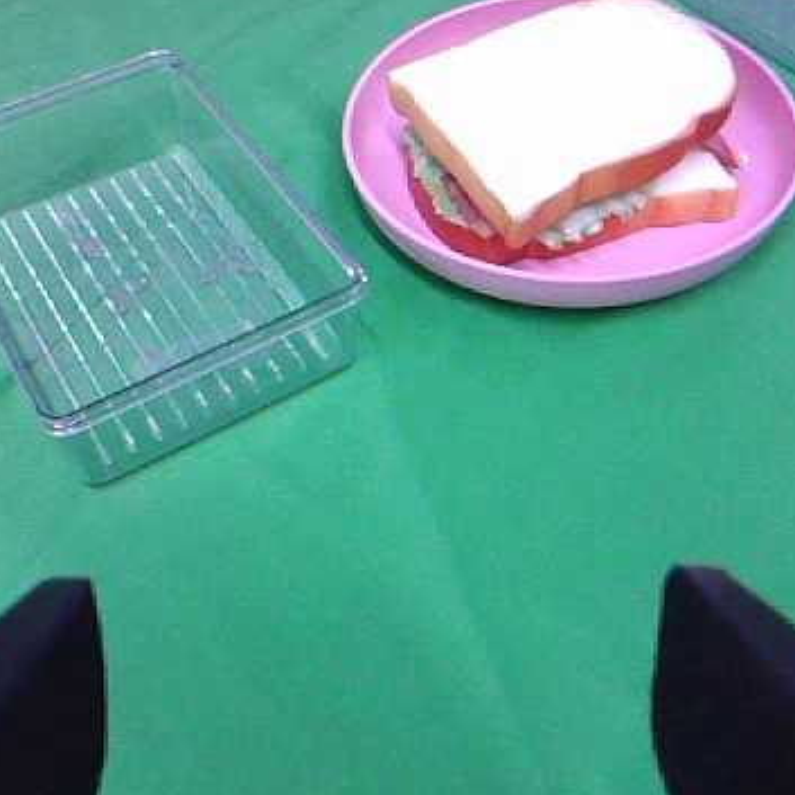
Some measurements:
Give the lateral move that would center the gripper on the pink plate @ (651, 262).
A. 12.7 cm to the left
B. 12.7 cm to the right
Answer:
B
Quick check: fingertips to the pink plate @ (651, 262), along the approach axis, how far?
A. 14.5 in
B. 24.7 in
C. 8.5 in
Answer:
A
